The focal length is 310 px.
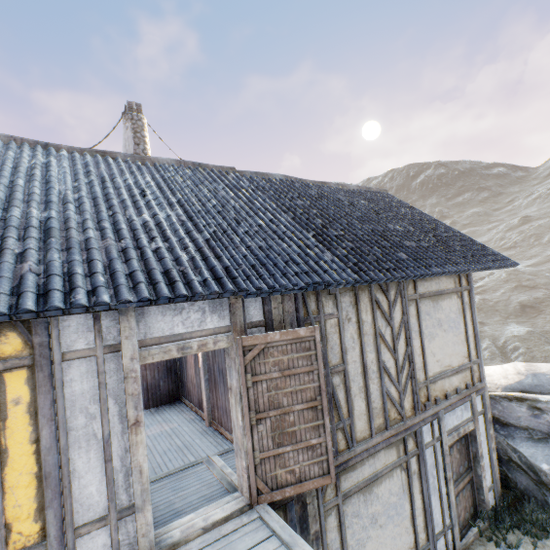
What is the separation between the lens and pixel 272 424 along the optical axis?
4.17 m

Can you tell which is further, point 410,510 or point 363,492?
point 410,510

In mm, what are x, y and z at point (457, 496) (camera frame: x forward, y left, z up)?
(6826, -3920, -4795)

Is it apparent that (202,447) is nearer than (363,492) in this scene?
No

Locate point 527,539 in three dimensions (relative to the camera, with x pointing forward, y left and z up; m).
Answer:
(6.77, -5.36, -5.64)

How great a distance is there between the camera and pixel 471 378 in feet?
24.6

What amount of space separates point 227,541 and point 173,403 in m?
5.62

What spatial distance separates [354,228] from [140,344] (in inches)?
192

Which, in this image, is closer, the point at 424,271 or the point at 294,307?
the point at 294,307

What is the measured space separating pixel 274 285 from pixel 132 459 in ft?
8.20

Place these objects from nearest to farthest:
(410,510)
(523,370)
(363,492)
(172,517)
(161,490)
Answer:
1. (172,517)
2. (161,490)
3. (363,492)
4. (410,510)
5. (523,370)

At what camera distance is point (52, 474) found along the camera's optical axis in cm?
297

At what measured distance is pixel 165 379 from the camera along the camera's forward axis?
8681 millimetres

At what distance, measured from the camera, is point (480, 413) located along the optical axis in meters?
7.52

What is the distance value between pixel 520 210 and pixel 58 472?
86107 mm

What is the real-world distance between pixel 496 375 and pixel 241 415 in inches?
377

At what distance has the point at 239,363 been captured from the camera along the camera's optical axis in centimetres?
410

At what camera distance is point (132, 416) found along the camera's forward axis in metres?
3.39

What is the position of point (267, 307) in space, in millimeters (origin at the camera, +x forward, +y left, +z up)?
(4526, 120, -468)

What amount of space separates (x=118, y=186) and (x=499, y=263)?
8.45 metres

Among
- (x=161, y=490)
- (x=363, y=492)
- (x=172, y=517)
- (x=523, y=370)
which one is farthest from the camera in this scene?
(x=523, y=370)

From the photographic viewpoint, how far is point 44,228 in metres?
3.58

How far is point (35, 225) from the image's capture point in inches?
138
